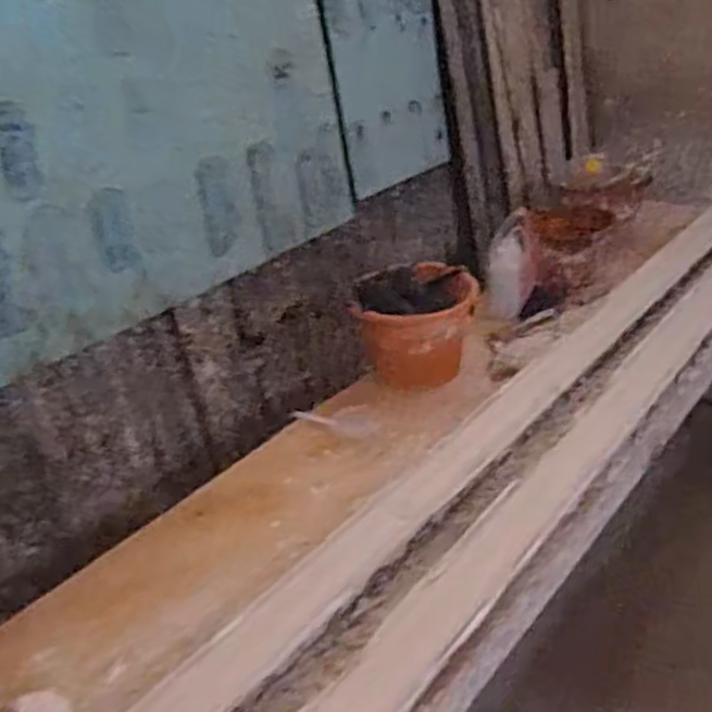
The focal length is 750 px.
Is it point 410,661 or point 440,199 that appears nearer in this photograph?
point 410,661

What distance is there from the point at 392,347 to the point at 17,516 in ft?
2.98

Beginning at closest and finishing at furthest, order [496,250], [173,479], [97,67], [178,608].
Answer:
[178,608], [97,67], [496,250], [173,479]

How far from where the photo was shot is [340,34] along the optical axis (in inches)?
74.75

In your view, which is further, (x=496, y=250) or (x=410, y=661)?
(x=496, y=250)

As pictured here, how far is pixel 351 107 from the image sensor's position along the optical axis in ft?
6.52

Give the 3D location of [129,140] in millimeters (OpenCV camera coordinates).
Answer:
(-463, -445, 1561)

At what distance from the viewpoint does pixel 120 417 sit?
1.80 m

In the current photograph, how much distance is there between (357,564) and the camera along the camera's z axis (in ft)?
3.52

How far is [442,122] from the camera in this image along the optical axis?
7.440ft

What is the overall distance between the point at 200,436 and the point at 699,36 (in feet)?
6.56

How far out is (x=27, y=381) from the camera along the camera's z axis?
1.57m

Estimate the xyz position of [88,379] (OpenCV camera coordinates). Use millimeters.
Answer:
(-583, 50, 1696)

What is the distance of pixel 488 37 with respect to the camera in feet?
6.91

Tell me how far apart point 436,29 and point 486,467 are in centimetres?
147.3

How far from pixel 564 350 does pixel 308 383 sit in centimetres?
83.4

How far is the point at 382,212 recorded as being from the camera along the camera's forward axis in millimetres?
2229

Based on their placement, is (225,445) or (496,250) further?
(225,445)

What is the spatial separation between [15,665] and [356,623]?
0.48 meters

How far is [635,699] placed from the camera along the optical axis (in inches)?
73.61

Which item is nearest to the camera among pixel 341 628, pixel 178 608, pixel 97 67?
pixel 341 628

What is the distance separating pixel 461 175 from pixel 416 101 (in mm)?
313

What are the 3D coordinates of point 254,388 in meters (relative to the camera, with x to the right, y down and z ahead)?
(-0.269, 0.086, 2.052)
